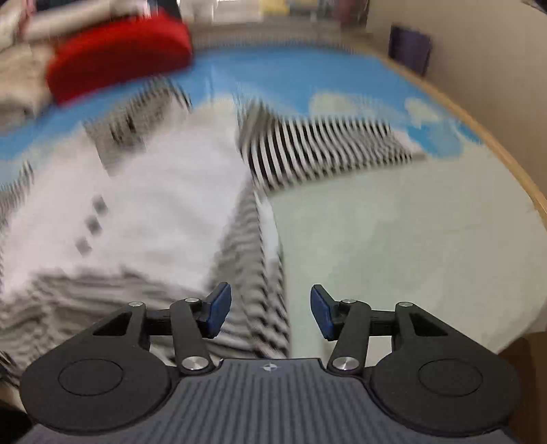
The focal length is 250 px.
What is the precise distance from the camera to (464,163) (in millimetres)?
429

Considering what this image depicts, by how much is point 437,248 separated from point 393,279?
9.4 centimetres

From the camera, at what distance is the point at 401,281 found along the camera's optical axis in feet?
0.874

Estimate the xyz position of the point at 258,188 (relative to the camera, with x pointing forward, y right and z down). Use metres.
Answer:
(0.358, -0.016, -0.058)

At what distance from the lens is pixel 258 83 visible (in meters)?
0.643

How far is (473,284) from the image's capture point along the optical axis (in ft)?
0.843

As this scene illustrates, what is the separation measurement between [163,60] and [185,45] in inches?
3.56

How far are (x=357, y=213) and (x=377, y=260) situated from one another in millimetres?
76

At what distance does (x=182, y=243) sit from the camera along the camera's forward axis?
11.49 inches

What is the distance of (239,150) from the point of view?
1.392 ft

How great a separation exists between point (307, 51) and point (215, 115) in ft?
2.438

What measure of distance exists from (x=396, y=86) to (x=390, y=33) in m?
0.636

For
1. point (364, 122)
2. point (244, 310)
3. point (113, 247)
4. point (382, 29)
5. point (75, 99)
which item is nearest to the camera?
point (244, 310)

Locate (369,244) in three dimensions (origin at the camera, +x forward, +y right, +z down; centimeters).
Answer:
(29.9, 12.1, 1.9)

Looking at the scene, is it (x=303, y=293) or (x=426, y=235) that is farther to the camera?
(x=426, y=235)

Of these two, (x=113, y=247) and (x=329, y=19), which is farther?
(x=329, y=19)

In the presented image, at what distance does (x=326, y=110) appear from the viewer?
21.03 inches

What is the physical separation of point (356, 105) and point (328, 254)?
0.457 meters

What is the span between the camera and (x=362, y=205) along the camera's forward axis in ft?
1.120

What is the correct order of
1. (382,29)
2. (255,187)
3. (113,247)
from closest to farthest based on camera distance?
(113,247) → (255,187) → (382,29)

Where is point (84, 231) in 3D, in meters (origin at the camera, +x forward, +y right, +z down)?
(0.316, -0.280, 0.003)

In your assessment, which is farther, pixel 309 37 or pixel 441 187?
pixel 309 37

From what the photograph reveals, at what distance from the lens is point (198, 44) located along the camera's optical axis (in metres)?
1.052
